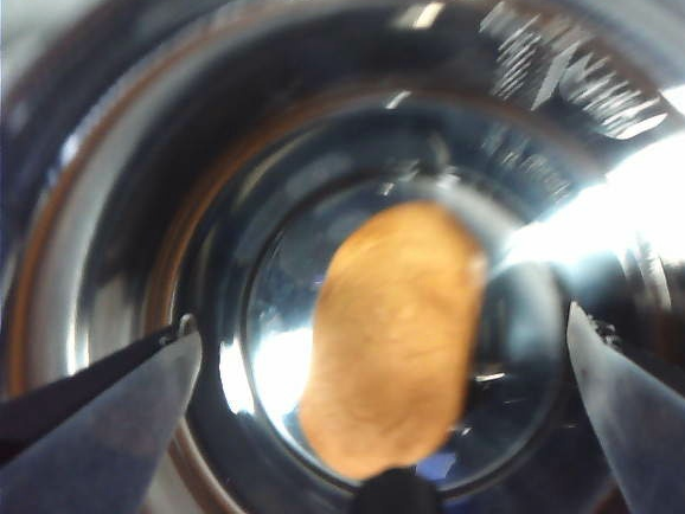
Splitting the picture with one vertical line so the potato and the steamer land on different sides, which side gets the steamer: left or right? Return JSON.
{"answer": "right"}
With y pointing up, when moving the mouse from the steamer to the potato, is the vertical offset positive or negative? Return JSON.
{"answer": "negative"}
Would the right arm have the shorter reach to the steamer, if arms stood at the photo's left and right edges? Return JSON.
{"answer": "yes"}
